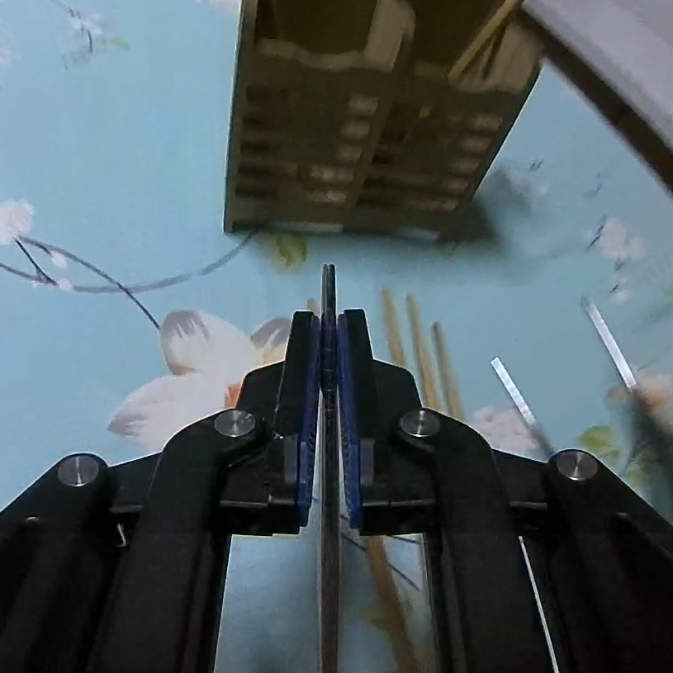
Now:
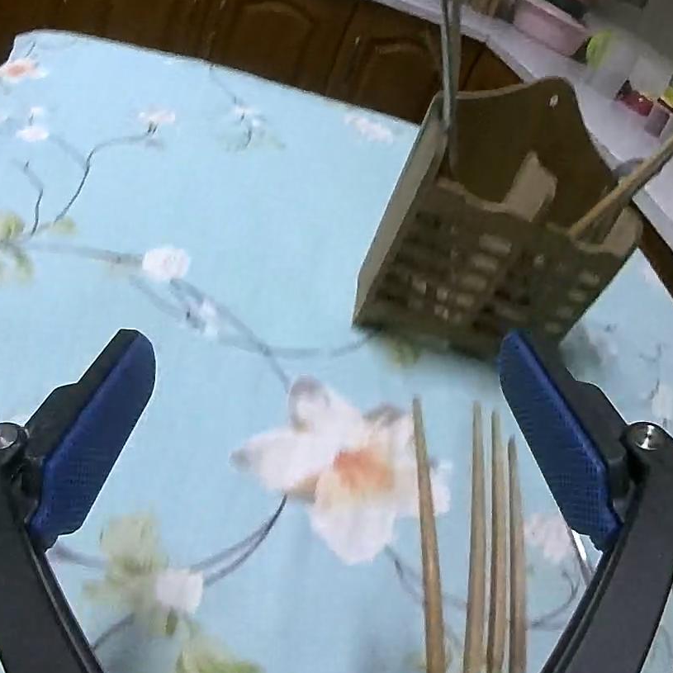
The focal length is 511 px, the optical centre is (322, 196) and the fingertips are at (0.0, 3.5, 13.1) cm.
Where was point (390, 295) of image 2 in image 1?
[251, 190]
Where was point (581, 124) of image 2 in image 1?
out of view
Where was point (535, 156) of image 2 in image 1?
out of view
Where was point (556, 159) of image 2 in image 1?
out of view
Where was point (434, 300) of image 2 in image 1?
[308, 184]
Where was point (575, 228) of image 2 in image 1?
[458, 65]
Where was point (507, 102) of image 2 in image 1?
out of view
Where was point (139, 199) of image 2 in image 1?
out of view
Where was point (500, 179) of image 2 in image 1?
[354, 25]
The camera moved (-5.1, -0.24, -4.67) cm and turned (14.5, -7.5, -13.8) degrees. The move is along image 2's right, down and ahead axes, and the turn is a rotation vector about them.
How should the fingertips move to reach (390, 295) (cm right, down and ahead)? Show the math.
Match in image 1: (251, 190)
Lens distortion: small
Without the rotation = (251, 190) rotated by (-14.5, 7.5, 13.8) degrees = (305, 311)
Parallax in x = 305 - 390 = -85 px
Pixels from centre = 305 - 322 = -17 px
Depth = (focal length * move right - pixels from centre * move ahead) / parallax = (511 * (-5.1) - (-17) * (-4.67)) / (-85) = (-2606.1 - 79.39) / (-85) = -2685.49 / (-85) = 31.6 cm
Right of the camera = (x - centre x) * depth / focal length = (390 - 322) * 31.6 / 511 = 4.2 cm
Down from the camera = (y - centre y) * depth / focal length = (295 - 196) * 31.6 / 511 = 6.1 cm
Offset = (right, down, depth) - fingertips = (4.2, 6.1, 31.6) - (0.0, 3.5, 13.1) = (4.2, 2.6, 18.5) cm
Between the fingers? no
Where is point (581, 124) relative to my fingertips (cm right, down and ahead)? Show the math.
Match in image 1: out of view, so can't triangulate
Depth ~ 30.4 cm
Right of the camera ~ 17.2 cm
Down from the camera ~ -4.8 cm
Offset = (right, down, depth) - fingertips = (17.2, -4.8, 30.4) - (0.0, 3.5, 13.1) = (17.2, -8.3, 17.3) cm
Between the fingers? no
